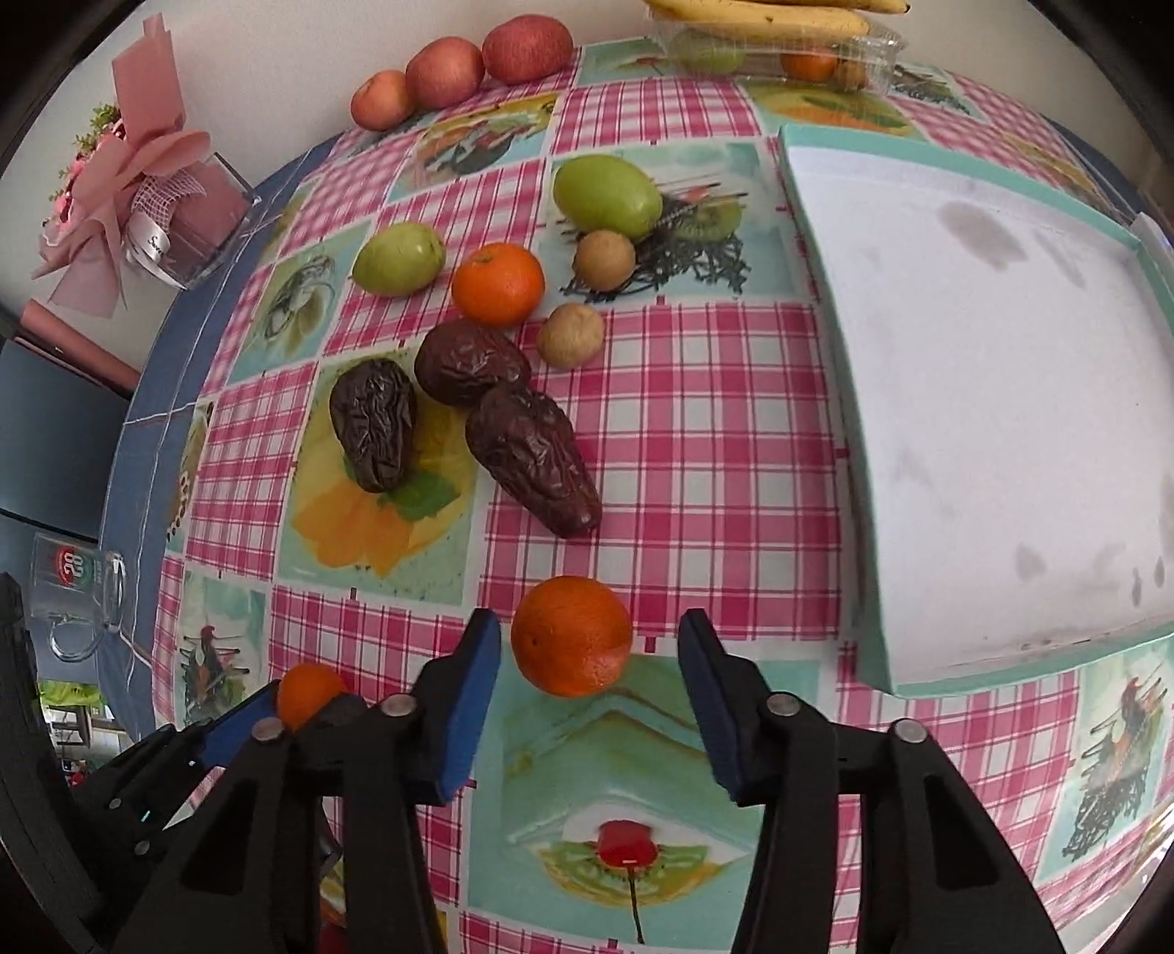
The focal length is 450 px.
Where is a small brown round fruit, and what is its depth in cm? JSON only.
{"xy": [605, 256], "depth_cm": 15.2}
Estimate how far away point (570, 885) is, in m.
0.12
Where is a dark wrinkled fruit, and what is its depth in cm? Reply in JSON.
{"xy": [519, 435], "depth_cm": 13.2}
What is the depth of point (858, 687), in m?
0.11
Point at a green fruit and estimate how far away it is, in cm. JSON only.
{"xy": [596, 190], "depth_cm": 15.0}
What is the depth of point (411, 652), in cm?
15.3
